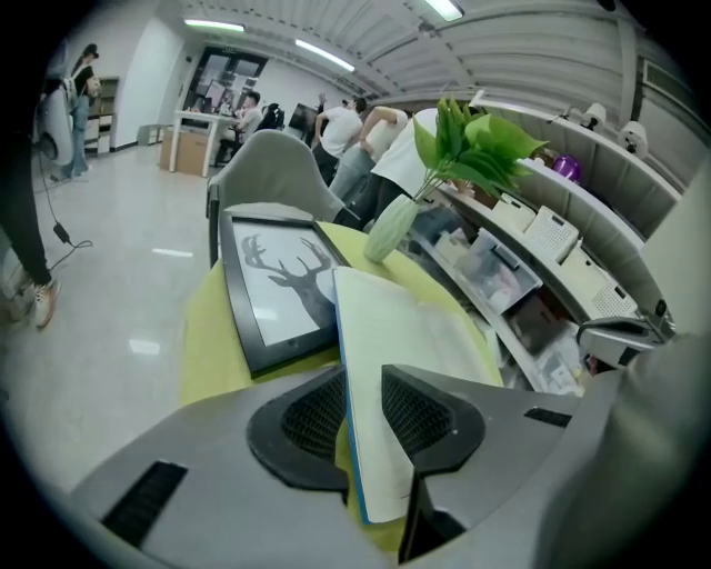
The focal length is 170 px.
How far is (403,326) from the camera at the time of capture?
15.2 centimetres

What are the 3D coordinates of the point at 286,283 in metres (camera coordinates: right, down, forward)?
(-0.074, 0.001, 0.158)

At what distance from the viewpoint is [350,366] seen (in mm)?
109

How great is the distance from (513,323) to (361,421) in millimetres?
1135

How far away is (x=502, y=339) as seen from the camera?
0.721 meters

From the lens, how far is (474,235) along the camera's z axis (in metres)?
1.176

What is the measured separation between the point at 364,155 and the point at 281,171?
836mm

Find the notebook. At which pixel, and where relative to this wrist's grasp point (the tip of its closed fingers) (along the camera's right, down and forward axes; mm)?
(402,320), offset (32, -18, 45)

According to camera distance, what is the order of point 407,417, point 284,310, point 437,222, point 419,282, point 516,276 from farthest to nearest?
point 437,222 > point 516,276 > point 419,282 > point 284,310 > point 407,417

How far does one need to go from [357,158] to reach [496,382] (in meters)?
1.464

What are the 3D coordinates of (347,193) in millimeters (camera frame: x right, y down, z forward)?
(-118, -773, 1353)

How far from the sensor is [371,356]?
0.120 meters

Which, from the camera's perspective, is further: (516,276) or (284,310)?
(516,276)

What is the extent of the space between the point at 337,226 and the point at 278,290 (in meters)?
0.240

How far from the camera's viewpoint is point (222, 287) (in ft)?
0.402

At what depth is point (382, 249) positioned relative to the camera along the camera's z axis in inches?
11.54

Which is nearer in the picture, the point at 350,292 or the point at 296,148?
the point at 350,292

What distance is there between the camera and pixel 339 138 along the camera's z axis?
4.874 feet
